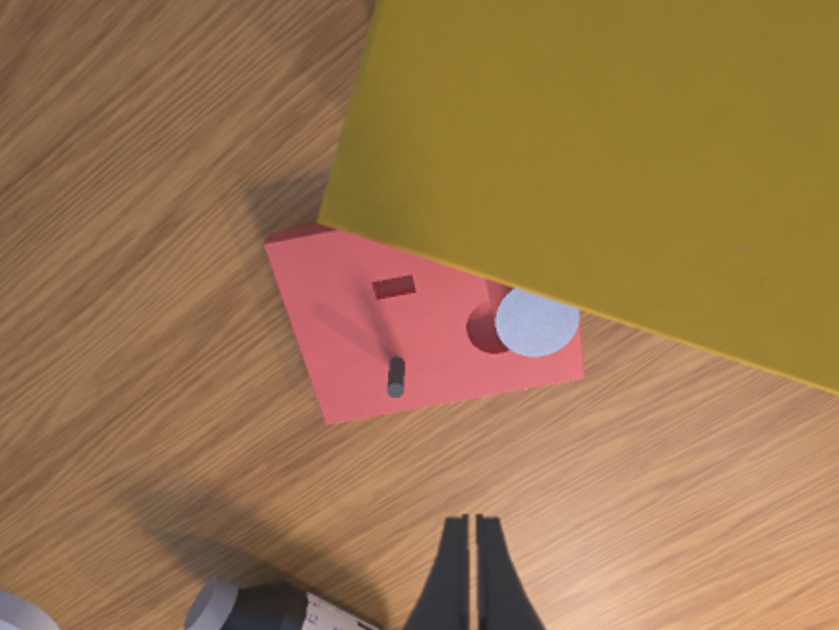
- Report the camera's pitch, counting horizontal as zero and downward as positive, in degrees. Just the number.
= 65
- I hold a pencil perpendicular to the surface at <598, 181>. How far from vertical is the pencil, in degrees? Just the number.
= 0
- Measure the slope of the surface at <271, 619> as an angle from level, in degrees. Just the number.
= 71
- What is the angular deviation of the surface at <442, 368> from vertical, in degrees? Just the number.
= 90
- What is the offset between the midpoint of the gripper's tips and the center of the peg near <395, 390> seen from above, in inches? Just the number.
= 3.1
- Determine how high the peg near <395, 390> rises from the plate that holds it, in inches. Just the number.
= 0.9
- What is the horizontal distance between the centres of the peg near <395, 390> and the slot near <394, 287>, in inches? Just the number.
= 1.5
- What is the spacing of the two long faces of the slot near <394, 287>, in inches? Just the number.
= 0.3
